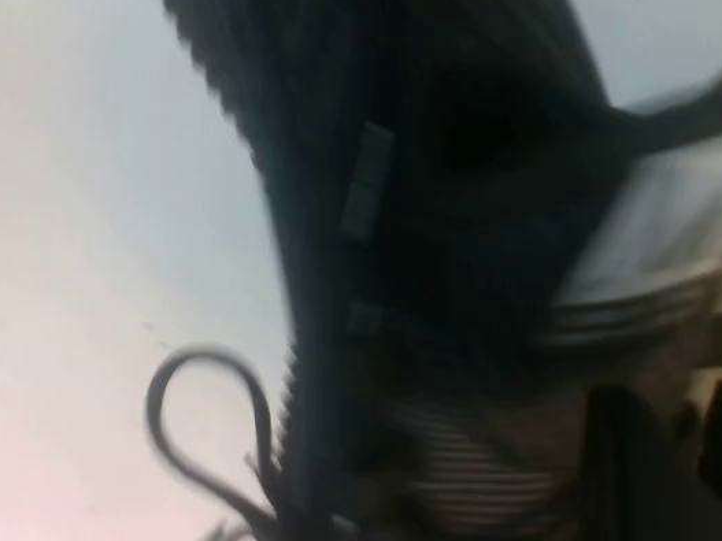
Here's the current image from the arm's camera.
- What is the distance between the camera and the spot at pixel (x=154, y=152)? Report lengths in centimeters. Reply in plain English.
- That's 37.9 cm.
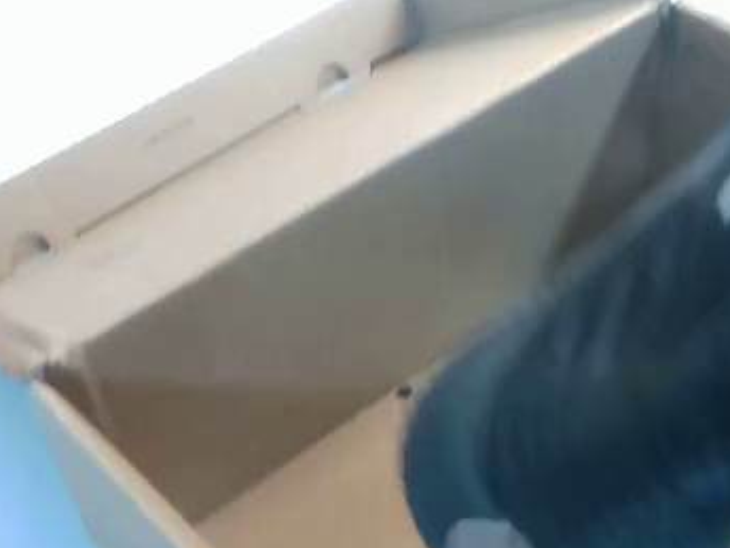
- What is the distance between the camera and the box at pixel (x=240, y=248)? Report lengths in centimeters. Reply in plain English.
- That's 47.7 cm.
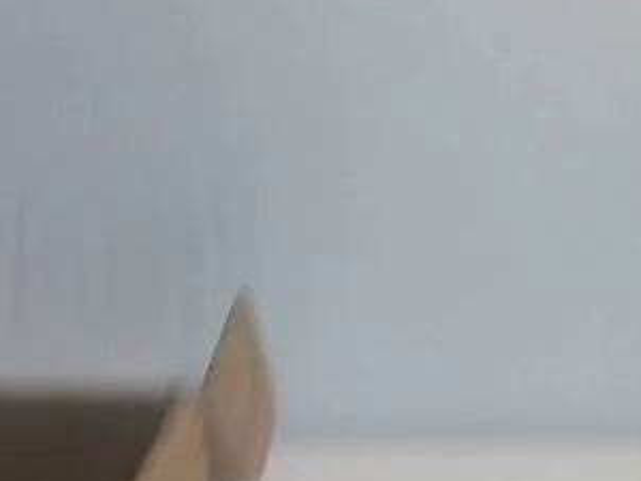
- What is the distance between the camera and the spot at pixel (x=105, y=182)? Report lengths in centimeters. Reply in plain English.
- That's 68.9 cm.
